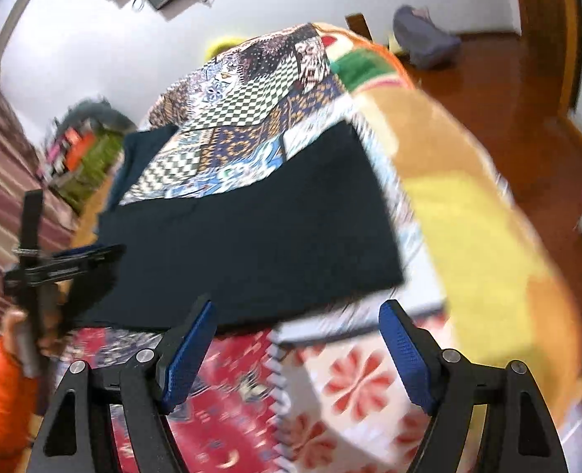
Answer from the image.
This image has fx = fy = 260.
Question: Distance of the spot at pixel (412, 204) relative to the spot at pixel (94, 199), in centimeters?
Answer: 123.7 centimeters

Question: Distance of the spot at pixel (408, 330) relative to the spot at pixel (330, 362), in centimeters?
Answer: 8.6 centimeters

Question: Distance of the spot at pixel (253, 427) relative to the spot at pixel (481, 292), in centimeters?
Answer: 18.5 centimeters

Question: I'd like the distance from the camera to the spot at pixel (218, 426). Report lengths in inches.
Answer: 6.2 inches

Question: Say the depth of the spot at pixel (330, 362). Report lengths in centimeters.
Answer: 15.3 centimeters

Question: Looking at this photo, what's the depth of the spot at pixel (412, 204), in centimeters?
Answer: 18.8 centimeters

